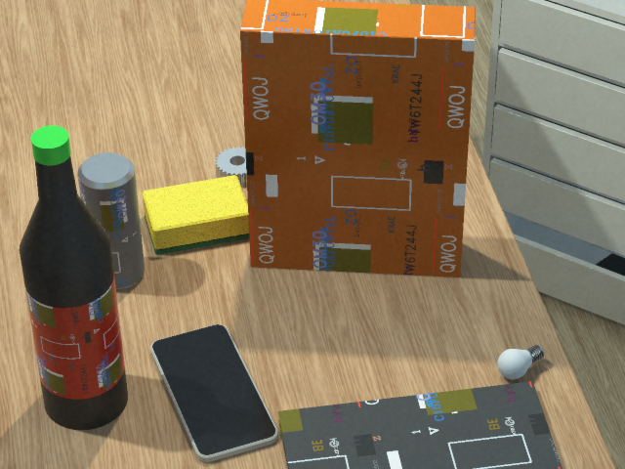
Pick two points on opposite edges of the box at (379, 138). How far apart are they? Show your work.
Real span ~ 20.4 cm
Edge pixels: (245, 132), (468, 142)
Span in the image = sqrt((468 - 245)**2 + (142 - 132)**2) = 223 px
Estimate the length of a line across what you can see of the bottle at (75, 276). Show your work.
Real span ~ 7.5 cm
Edge pixels: (25, 283), (114, 271)
Span in the image = sqrt((114 - 25)**2 + (283 - 271)**2) = 90 px
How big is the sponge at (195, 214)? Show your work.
Real span ~ 10.1 cm
Edge pixels: (146, 223), (247, 205)
Span in the image = sqrt((247 - 146)**2 + (223 - 205)**2) = 103 px
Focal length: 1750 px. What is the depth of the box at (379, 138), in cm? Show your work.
Depth = focal length * real span / span in the image = 1750 * 20.4 / 223 = 160.1 cm
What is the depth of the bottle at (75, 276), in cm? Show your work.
Depth = focal length * real span / span in the image = 1750 * 7.5 / 90 = 145.8 cm
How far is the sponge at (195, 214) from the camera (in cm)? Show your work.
Depth = focal length * real span / span in the image = 1750 * 10.1 / 103 = 171.6 cm
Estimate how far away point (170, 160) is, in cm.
184.2
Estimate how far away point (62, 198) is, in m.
1.408
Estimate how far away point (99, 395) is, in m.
1.532
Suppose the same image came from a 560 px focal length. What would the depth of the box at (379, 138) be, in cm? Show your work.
Depth = focal length * real span / span in the image = 560 * 20.4 / 223 = 51.2 cm
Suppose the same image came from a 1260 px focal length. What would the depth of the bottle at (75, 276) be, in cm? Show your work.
Depth = focal length * real span / span in the image = 1260 * 7.5 / 90 = 105.0 cm
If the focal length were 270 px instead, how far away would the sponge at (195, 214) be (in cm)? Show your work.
Depth = focal length * real span / span in the image = 270 * 10.1 / 103 = 26.5 cm
